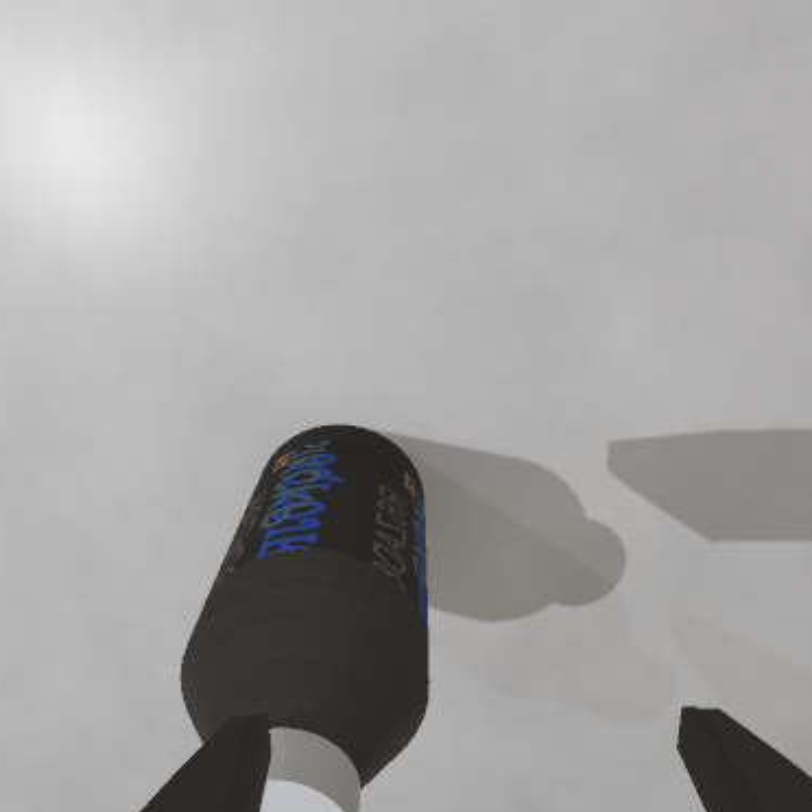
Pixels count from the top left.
the bottle at (319,625) distance to camera	172 mm
the spot at (171,640) distance to camera	302 mm
the spot at (570,396) distance to camera	267 mm
the bottle at (319,625) offset left or right of the fingertips	left by 29 mm
TCP line-up move for the spot at (570,396)	right by 45 mm, up by 6 mm
TCP lateral offset to the spot at (171,640)	left by 98 mm
